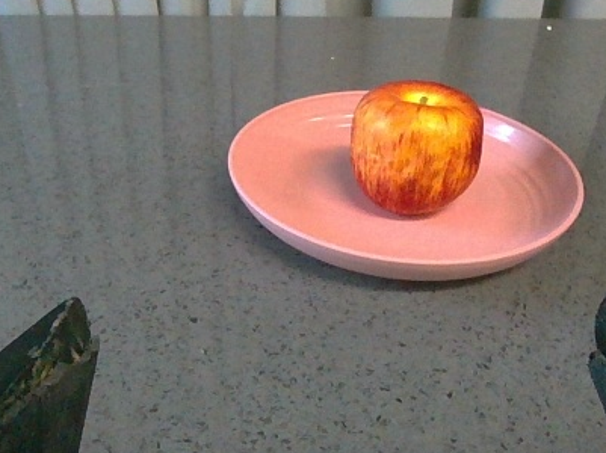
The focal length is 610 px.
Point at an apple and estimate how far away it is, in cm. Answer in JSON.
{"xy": [417, 129], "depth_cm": 29.2}
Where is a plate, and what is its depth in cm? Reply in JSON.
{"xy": [289, 166], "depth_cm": 37.3}
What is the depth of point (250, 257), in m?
0.306
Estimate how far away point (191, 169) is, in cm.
38.7
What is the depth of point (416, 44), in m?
0.630
